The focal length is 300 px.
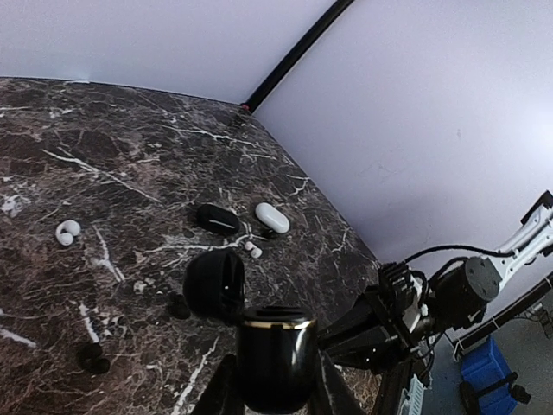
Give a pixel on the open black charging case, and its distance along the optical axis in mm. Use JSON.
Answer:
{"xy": [268, 354], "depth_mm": 65}

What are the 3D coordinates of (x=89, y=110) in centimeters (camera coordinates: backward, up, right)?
(-38.2, 15.2, -27.7)

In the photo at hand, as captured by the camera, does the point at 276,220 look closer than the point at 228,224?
No

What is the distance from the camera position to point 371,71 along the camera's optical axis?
0.75 m

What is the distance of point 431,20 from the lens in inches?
24.78

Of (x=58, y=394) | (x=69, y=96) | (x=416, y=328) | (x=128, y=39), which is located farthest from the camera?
(x=128, y=39)

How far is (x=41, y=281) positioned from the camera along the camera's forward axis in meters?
0.20

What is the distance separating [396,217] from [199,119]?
57.6 centimetres

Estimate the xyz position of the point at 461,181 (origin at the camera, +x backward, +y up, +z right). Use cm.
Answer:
(-67.7, 7.4, 51.5)

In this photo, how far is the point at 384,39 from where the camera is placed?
0.71 meters

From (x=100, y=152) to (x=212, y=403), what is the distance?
0.38m

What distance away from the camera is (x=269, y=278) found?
1.363 ft

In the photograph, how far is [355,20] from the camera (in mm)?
735

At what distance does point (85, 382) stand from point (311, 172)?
2.622 ft

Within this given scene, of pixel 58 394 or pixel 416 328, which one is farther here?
pixel 416 328

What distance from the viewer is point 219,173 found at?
51.5cm

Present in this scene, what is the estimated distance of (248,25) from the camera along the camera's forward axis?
0.61m

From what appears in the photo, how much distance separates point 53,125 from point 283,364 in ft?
1.35
